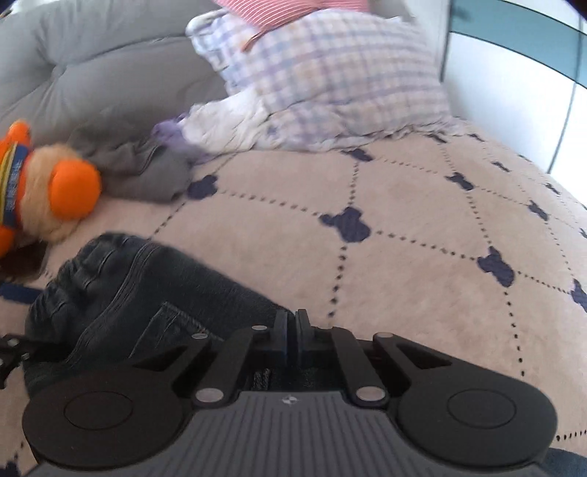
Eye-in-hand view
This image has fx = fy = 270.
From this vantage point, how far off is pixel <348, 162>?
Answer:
0.441 m
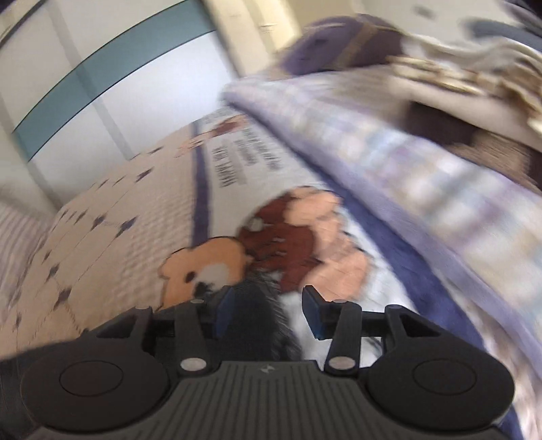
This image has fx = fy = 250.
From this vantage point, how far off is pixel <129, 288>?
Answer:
0.289 m
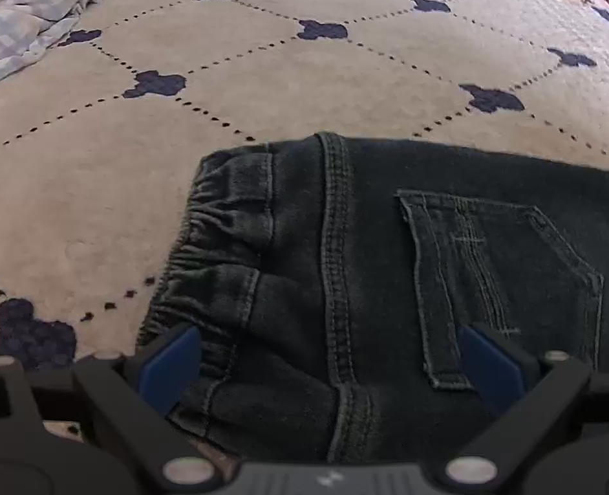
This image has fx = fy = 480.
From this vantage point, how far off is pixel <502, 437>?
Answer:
0.067 m
